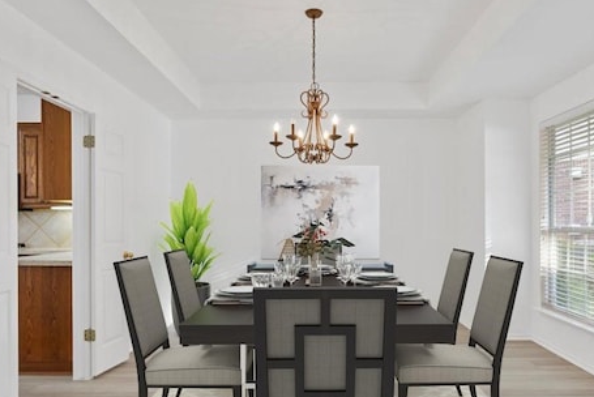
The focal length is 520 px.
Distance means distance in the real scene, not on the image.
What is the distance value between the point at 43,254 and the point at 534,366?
444cm

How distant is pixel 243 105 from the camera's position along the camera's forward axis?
5.68 meters

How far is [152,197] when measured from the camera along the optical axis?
5488 millimetres

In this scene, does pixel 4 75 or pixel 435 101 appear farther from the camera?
pixel 435 101

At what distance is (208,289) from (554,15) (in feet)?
13.7

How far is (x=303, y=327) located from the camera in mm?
1767

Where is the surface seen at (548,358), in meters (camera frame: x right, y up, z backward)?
(2.16, -1.37, -4.34)

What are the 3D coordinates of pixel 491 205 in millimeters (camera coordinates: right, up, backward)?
(1942, -73, -5151)

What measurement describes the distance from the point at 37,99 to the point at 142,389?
3.71 metres

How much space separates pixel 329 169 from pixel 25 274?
3314 mm

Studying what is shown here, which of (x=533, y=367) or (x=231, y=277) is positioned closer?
(x=533, y=367)

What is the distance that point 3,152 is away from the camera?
2.86 meters

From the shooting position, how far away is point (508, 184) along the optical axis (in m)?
5.17

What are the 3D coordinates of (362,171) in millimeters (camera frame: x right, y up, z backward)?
(764, 309, -6087)

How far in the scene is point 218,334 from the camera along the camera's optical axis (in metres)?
2.24

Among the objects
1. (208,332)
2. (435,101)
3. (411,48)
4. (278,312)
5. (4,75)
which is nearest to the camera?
(278,312)

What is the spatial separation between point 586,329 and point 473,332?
1.61 m

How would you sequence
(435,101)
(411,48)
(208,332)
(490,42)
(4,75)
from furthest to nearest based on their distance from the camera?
(435,101) > (411,48) > (490,42) > (4,75) > (208,332)

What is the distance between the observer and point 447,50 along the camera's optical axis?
181 inches

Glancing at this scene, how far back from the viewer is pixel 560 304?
180 inches

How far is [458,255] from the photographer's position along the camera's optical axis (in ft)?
10.9

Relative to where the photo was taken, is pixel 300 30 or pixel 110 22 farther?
pixel 300 30

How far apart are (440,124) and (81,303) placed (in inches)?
169
